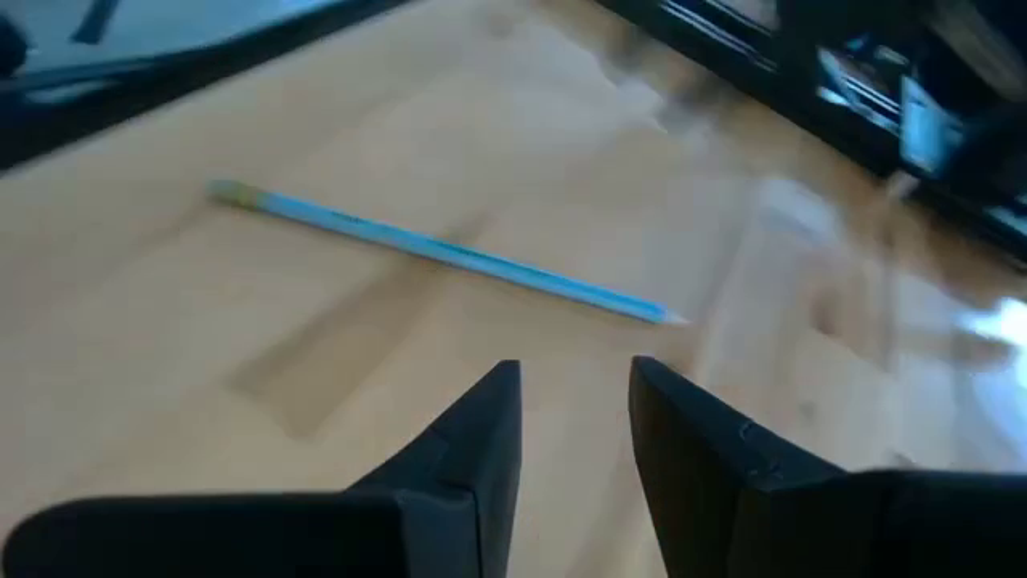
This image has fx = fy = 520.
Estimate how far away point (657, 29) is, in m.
0.367
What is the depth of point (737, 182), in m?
0.290
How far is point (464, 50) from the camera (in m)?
0.284
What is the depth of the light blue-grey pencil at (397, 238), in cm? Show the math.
True span ≈ 18.7 cm
Edge pixels: (210, 186), (683, 319)
Span in pixels = √((683 - 210)² + (319 - 186)²) = 491 px
Depth = focal length · true span / span in pixels = 520 · 18.7 / 491 = 19.8 cm
